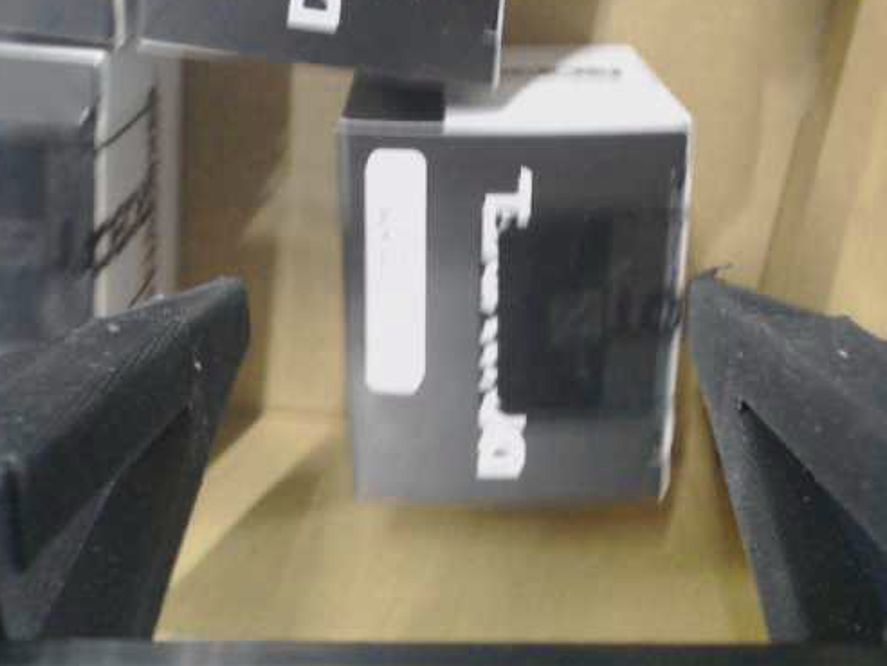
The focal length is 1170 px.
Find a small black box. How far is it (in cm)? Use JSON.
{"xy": [516, 286], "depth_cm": 16.2}
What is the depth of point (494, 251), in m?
0.16
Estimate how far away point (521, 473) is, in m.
0.17
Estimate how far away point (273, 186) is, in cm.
21.0
